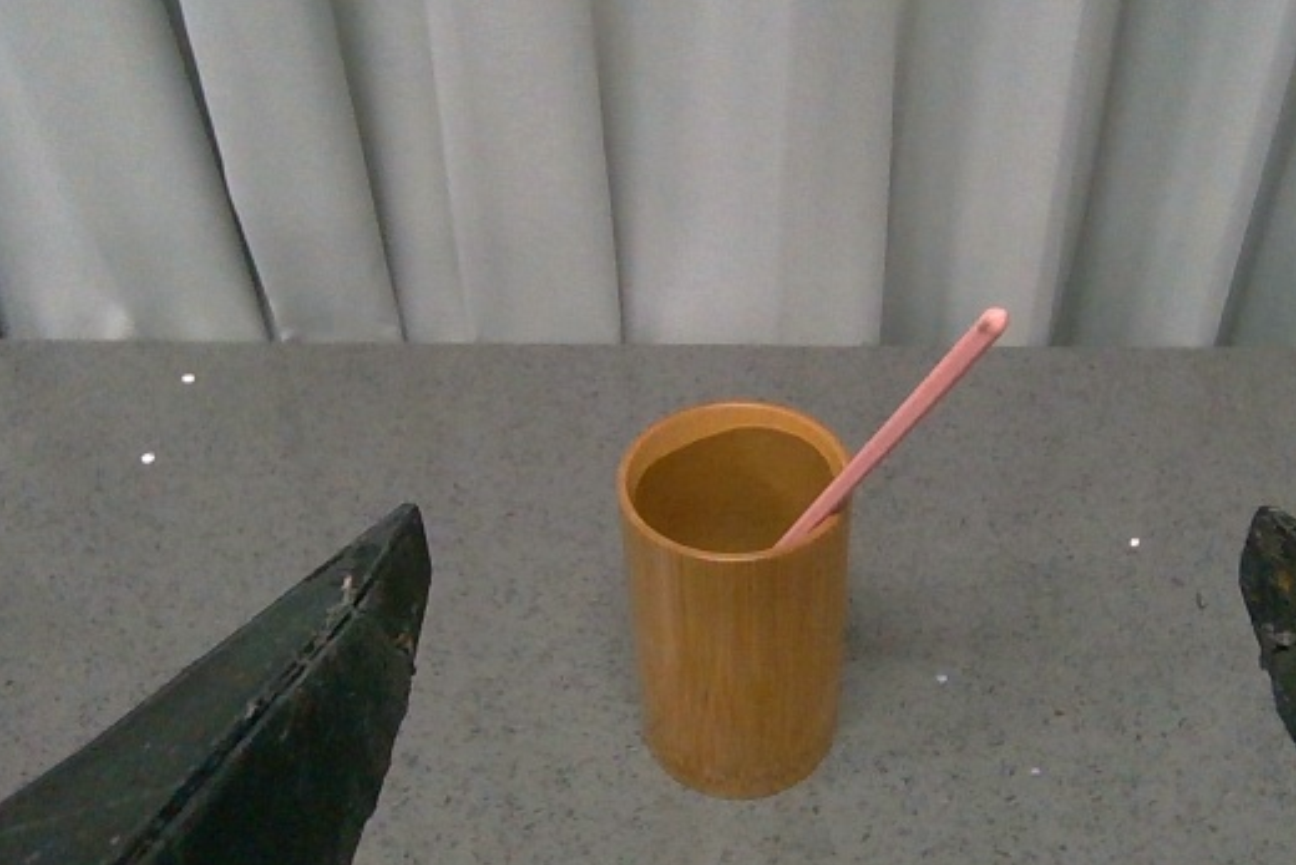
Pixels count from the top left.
* **true width of the holder:** 7.5cm
